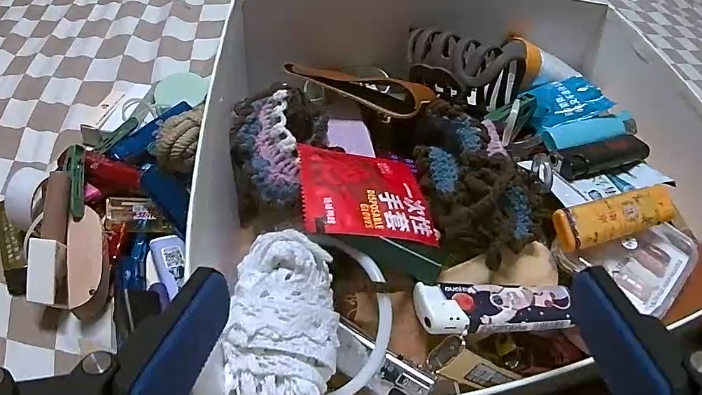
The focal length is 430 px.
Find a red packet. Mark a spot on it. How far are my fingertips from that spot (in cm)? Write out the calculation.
Where the fingertips would meet: pixel (395, 263), depth ≈ 13.1 cm
Red packet: pixel (366, 197), depth ≈ 20.4 cm
Forward = object depth - fingertip depth = 20.4 - 13.1 = 7.3 cm
Right of the fingertips ≈ -1.4 cm
Down from the fingertips ≈ -1.3 cm
Straight-line distance = sqrt(forward^2 + right^2 + down^2) = sqrt(7.3^2 + (-1.4)^2 + (-1.3)^2) = 7.5 cm
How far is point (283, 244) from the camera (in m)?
0.168
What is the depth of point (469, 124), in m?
0.231
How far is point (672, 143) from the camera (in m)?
0.277
